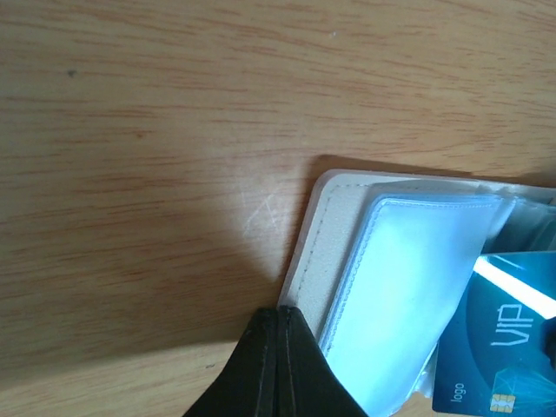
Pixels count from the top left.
the card holder located at (318, 234) → the teal card located at (494, 347) length (cm): 10
depth to point (377, 261) (cm): 10
range to the card holder located at (318, 234) (cm): 9
less depth (point (22, 271) vs the teal card located at (494, 347)): point (22, 271)
depth separation point (372, 142) to point (553, 200) (cm): 4
point (553, 200) / point (315, 182) distance (cm): 10
measured depth of point (315, 182) (cm): 8
viewer distance to point (109, 301) (cm): 7
